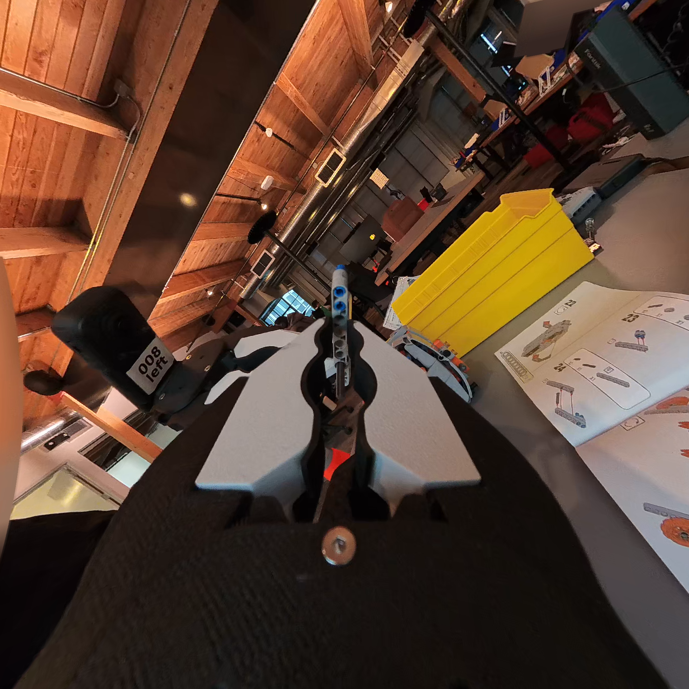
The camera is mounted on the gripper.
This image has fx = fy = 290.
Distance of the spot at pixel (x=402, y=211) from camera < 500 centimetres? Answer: yes
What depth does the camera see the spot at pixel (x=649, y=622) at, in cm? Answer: Somewhere near 13.2 centimetres.
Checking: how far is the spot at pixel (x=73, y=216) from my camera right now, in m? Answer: Around 2.996 metres.
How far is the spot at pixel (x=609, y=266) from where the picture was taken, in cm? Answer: Its depth is about 32.0 centimetres.
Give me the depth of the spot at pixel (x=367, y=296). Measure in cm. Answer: I'd estimate 234.1 centimetres.
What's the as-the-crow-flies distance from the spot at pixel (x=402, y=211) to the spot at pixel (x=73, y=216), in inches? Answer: 132.3 inches
